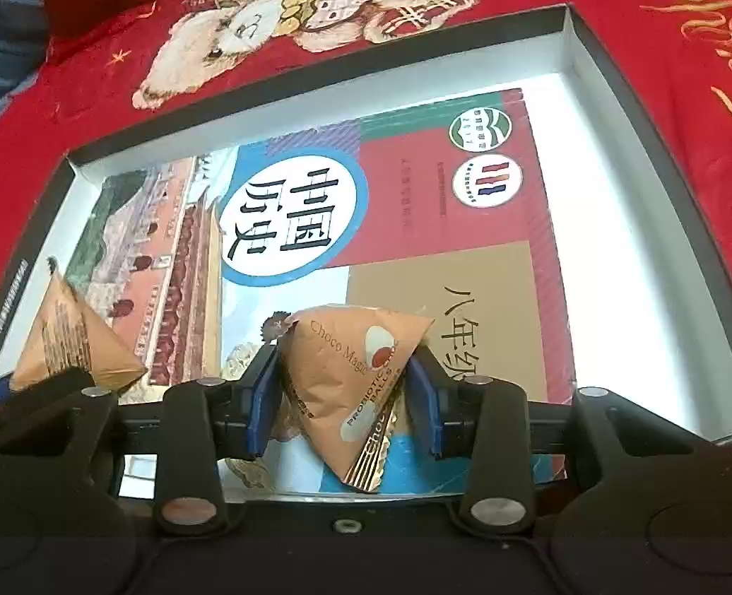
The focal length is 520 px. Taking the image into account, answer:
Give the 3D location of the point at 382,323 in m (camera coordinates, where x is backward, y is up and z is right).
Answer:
(-0.136, -0.007, 0.004)

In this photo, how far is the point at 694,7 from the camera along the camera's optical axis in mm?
241

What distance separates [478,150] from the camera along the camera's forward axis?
23.1cm

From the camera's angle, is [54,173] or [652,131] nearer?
[652,131]

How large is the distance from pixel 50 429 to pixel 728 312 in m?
0.17

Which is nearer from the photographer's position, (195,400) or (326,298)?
(195,400)

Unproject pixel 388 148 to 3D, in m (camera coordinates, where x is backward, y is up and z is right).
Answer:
(-0.249, 0.072, 0.011)

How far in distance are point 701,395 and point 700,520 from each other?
115 mm

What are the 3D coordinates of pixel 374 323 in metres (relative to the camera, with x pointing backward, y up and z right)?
(-0.136, -0.007, 0.002)

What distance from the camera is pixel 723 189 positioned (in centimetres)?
18.1

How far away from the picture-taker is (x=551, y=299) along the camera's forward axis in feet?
0.60

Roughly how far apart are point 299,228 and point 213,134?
0.10 metres

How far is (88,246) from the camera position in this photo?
0.29m

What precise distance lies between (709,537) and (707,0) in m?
0.33

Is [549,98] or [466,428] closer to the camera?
[466,428]

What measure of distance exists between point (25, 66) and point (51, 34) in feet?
0.26

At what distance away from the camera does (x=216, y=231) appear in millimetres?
259

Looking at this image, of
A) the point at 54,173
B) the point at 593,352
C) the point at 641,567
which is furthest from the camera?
the point at 54,173

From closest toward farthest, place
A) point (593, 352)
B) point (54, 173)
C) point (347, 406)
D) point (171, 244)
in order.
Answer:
point (347, 406) → point (593, 352) → point (171, 244) → point (54, 173)

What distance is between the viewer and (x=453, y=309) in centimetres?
19.3

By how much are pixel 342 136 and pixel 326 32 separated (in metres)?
0.13

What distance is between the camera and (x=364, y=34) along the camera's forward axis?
0.33 m

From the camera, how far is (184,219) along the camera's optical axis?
0.27m
